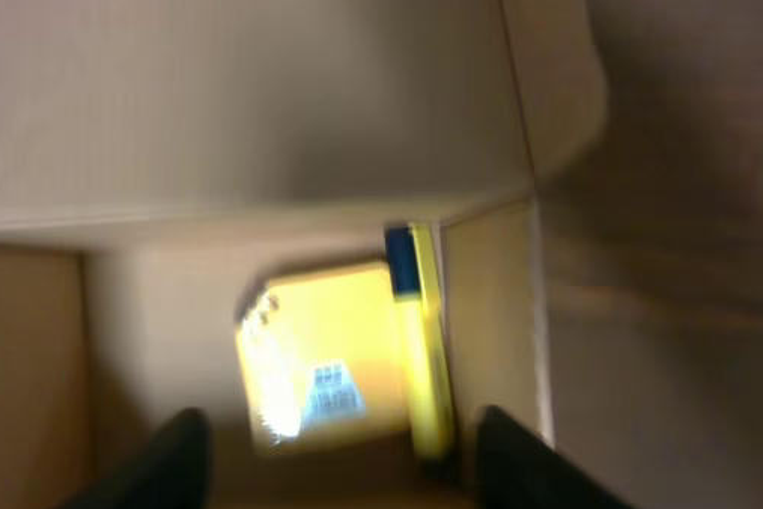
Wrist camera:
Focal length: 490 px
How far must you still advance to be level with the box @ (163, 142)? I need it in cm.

8.2 cm or so.

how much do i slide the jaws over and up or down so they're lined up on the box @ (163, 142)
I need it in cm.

Move 5.5 cm left and 4.3 cm up.

